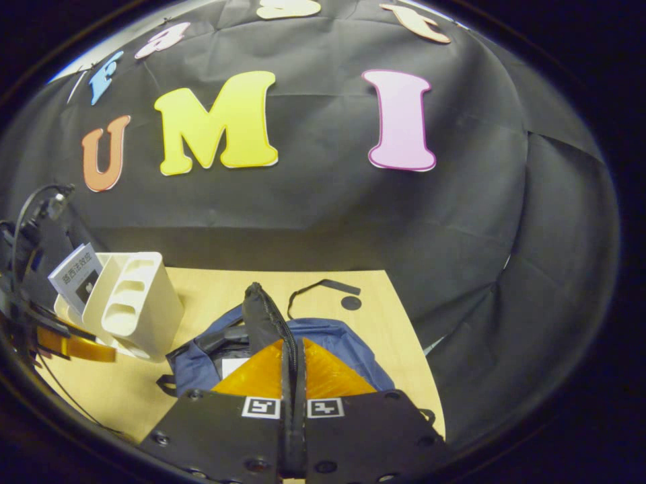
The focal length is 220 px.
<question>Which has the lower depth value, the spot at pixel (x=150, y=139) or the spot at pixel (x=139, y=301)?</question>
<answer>The spot at pixel (x=139, y=301) is the nearer one.</answer>
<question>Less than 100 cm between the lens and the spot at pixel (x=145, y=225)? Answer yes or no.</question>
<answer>yes</answer>
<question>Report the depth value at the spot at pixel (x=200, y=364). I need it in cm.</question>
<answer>32.1 cm.</answer>
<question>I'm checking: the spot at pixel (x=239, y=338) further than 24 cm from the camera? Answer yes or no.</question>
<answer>yes</answer>
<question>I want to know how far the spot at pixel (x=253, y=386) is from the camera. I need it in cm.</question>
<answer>It's roughly 7.3 cm from the lens.</answer>
